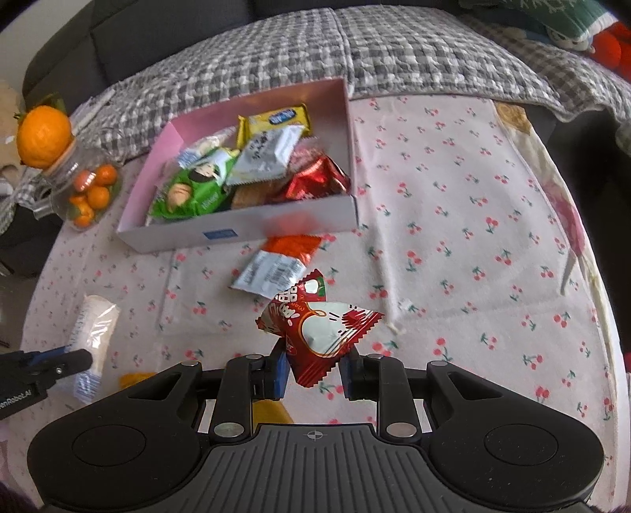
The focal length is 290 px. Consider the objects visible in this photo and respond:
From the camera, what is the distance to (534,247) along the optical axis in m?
0.206

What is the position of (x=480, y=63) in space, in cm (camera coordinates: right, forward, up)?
(23.4, 29.1, 29.7)

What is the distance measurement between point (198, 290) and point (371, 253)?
0.156 meters

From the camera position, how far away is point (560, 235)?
0.675 feet

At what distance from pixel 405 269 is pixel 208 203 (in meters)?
0.182

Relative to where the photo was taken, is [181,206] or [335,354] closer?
[335,354]

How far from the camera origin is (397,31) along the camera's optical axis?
0.354m

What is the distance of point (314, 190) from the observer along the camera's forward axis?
225 millimetres

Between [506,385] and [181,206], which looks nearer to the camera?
[506,385]

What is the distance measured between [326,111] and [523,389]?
1.154ft

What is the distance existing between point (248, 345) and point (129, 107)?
484 mm

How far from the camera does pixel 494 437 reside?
49 mm

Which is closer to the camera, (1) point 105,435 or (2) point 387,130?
(1) point 105,435

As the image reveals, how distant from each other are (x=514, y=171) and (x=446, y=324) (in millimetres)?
198

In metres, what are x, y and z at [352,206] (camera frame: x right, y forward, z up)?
(0.028, 0.222, 0.051)

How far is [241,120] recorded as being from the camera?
31.6 centimetres

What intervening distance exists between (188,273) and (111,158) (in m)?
0.297

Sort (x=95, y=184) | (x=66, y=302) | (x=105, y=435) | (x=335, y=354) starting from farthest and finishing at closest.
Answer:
(x=95, y=184) > (x=66, y=302) > (x=335, y=354) > (x=105, y=435)

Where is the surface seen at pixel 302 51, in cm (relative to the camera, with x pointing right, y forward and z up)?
(-2.0, 33.6, 31.7)

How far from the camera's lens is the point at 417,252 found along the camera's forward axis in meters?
0.229

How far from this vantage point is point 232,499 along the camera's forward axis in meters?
0.037

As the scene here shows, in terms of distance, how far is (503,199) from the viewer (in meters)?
0.236

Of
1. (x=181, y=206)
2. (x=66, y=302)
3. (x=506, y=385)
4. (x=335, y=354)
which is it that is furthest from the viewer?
(x=66, y=302)
